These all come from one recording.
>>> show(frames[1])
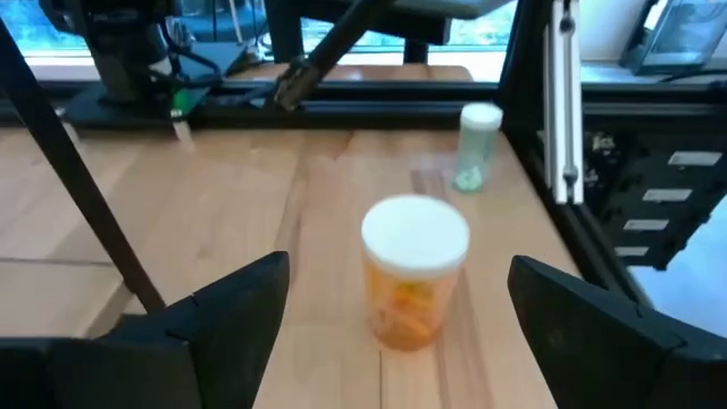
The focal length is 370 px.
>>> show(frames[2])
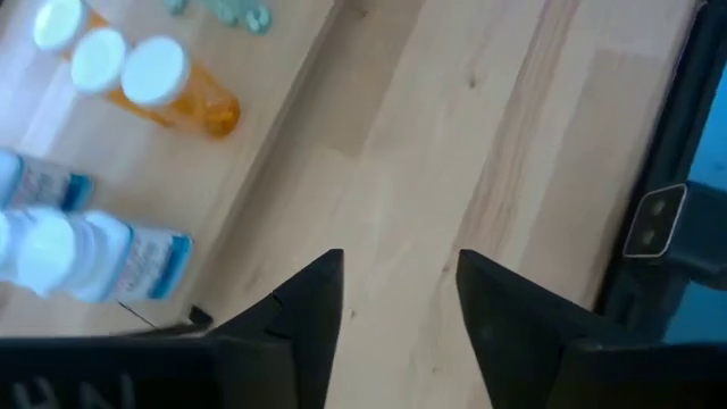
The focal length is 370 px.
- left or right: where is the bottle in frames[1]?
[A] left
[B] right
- B
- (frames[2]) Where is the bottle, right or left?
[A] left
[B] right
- A
